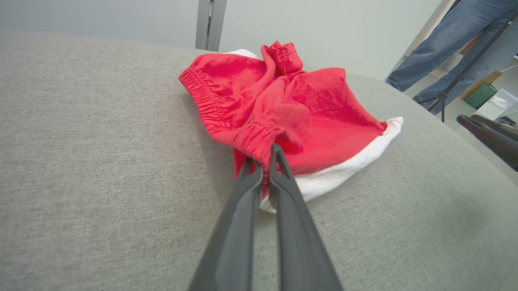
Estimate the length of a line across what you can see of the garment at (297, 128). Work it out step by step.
Actual size ~ 21.1 cm
Opposite edges: (207, 54), (352, 174)
Size in the image = sqrt((352 - 207)**2 + (174 - 54)**2) = 188 px
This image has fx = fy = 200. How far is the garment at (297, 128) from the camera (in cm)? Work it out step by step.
Depth = focal length * actual size / size in the image = 200 * 21.1 / 188 = 22.4 cm
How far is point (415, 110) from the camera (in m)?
0.472
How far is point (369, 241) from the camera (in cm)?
17.1
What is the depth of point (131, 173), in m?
0.145
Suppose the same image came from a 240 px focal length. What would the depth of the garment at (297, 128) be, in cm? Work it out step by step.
Depth = focal length * actual size / size in the image = 240 * 21.1 / 188 = 26.9 cm
